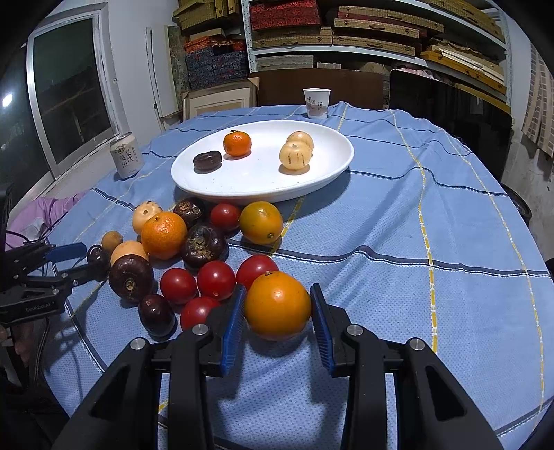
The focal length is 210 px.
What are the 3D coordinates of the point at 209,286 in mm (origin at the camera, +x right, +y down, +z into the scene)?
(-47, 34, 138)

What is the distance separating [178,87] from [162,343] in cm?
190.4

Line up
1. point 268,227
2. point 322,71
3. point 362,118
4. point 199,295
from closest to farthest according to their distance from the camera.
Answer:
point 199,295
point 268,227
point 362,118
point 322,71

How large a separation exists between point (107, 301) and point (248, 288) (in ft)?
0.490

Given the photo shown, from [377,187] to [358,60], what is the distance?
135.5cm

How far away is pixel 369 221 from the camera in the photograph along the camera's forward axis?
0.651 feet

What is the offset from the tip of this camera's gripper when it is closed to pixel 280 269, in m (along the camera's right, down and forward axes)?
(0.001, -0.009, 0.043)

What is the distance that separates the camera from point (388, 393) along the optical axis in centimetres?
9.1

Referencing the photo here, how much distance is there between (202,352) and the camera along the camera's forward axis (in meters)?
0.065

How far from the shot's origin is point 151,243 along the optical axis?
0.167m

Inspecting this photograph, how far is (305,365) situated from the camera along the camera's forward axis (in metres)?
0.113

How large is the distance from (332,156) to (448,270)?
0.701 ft

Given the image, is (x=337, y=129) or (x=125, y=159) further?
(x=337, y=129)

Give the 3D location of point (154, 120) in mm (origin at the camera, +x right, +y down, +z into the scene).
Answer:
(-925, -865, 1223)

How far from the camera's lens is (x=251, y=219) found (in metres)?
0.174

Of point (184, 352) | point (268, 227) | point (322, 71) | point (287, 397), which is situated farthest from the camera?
point (322, 71)

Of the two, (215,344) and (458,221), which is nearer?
(215,344)

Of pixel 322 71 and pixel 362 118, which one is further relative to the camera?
pixel 322 71

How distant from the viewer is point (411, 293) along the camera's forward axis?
5.54 inches

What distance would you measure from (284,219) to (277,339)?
13.3 centimetres

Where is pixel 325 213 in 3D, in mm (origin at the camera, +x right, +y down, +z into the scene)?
(49, -24, 218)

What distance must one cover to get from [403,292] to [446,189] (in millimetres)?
204

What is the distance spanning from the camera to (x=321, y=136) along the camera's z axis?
0.324m

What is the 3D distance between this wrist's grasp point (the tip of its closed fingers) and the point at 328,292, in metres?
0.040

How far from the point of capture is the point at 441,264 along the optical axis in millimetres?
154

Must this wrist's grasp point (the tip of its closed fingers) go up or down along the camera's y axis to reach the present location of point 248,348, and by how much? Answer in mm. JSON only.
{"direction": "down", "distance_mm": 36}

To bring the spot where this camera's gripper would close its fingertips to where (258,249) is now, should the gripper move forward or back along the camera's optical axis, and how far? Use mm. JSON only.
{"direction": "forward", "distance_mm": 61}
